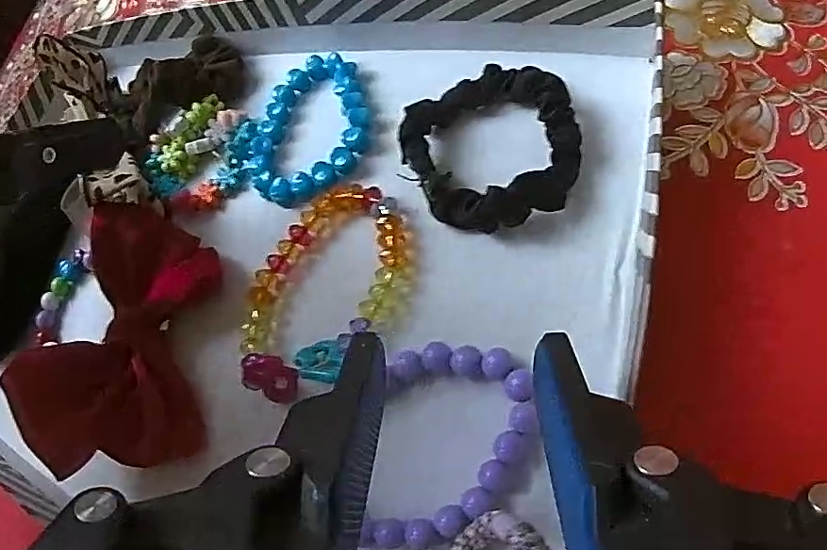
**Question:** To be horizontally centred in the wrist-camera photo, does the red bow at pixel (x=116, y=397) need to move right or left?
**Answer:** Right.

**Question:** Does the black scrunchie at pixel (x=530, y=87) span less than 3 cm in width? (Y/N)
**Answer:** N.

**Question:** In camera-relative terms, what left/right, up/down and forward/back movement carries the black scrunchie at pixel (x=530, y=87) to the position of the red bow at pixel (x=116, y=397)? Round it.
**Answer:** 15 cm left, then 11 cm down, then 2 cm back.

